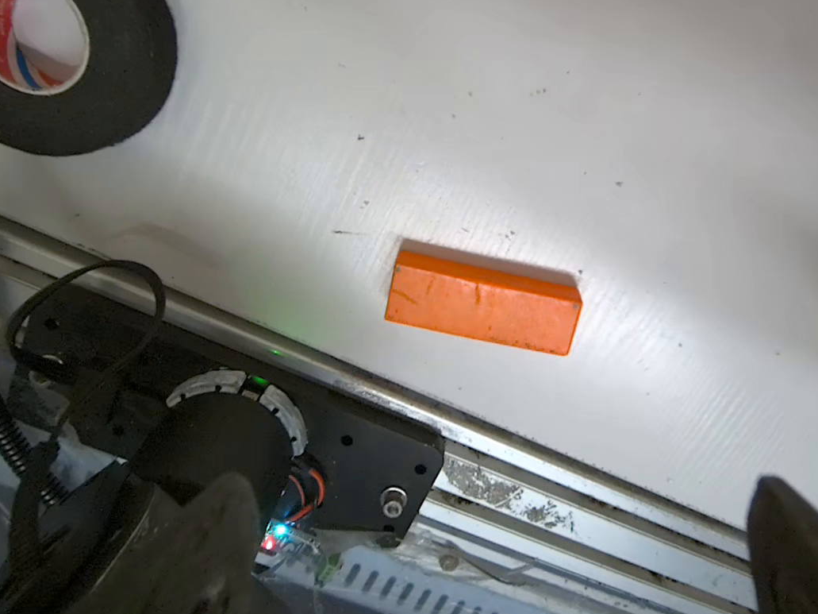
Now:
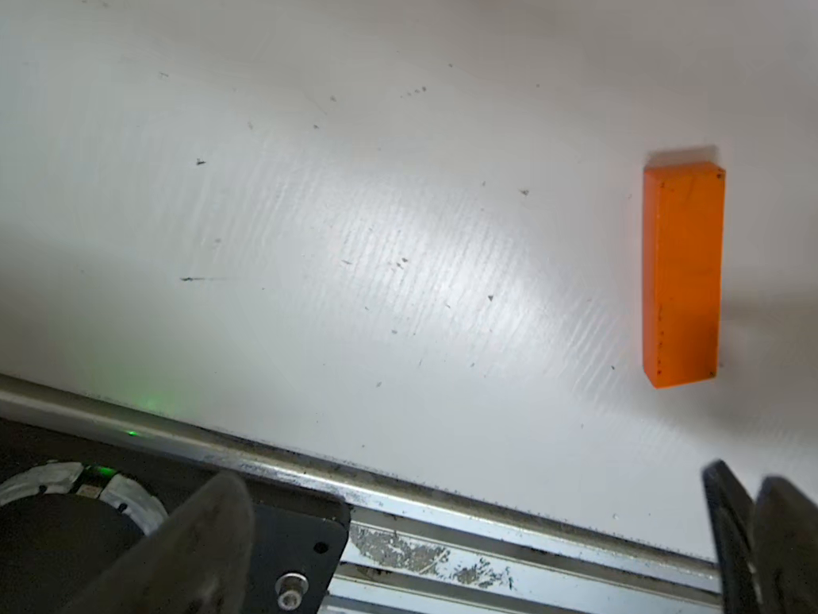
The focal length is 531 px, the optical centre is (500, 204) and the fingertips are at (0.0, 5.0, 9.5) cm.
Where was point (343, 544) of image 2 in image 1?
[438, 469]
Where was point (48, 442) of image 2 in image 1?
[220, 353]
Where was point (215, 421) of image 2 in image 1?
[344, 352]
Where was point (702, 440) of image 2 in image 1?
[755, 423]
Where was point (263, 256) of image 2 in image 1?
[399, 218]
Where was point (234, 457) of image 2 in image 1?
[357, 384]
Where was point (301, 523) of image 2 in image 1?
[406, 445]
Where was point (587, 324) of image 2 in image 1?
[660, 303]
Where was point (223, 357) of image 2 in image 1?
[357, 299]
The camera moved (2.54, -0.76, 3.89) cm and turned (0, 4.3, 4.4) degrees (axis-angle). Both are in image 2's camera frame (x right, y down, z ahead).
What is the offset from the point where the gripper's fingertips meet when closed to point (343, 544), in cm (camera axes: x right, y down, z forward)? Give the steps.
In image 1: (438, 469)
Lens distortion: small
Corrected for the turn = (438, 469) rotated by (0, -4.3, -4.4) degrees = (418, 477)
Shift in x = 418 - 343 = 75 px
Pixels from centre = 418 - 500 = -82 px
Depth = (focal length · move right - pixels from centre · move ahead) / shift = (531 · 2.54 - (-82) · 3.89) / 75 = (1348.74 - (-318.98)) / 75 = 1667.72 / 75 = 22.2 cm
Right of the camera ≈ -6.6 cm
Down from the camera ≈ 13.3 cm
From the fingertips = (right, down, depth) - fingertips = (-6.6, 13.3, 22.2) - (0.0, 5.0, 9.5) = (-6.6, 8.3, 12.7) cm
Between the fingers? no
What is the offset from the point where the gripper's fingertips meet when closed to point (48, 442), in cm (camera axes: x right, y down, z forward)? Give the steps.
In image 1: (220, 353)
Lens distortion: small
Corrected for the turn = (220, 353) rotated by (0, -4.3, -4.4) degrees = (180, 383)
Shift in x = 180 - 48 = 132 px
Pixels from centre = 180 - 500 = -320 px
Depth = (focal length · move right - pixels from centre · move ahead) / shift = (531 · 2.54 - (-320) · 3.89) / 132 = (1348.74 - (-1244.8)) / 132 = 2593.54 / 132 = 19.6 cm
Right of the camera ≈ -16.7 cm
Down from the camera ≈ 8.3 cm
From the fingertips = (right, down, depth) - fingertips = (-16.7, 8.3, 19.6) - (0.0, 5.0, 9.5) = (-16.7, 3.3, 10.1) cm
Between the fingers? no
